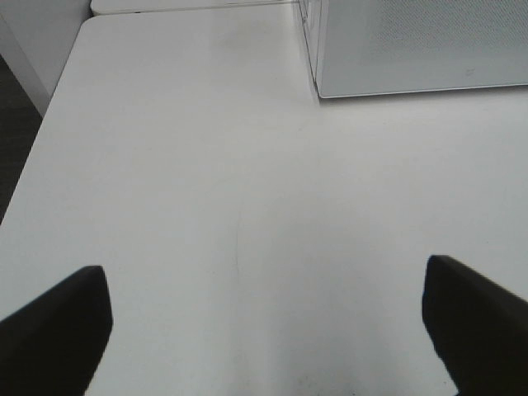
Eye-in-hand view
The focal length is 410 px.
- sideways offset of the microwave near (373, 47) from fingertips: 133 millimeters to the right
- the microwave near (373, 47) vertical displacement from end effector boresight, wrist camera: 48 millimeters up
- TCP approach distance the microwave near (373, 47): 389 millimeters
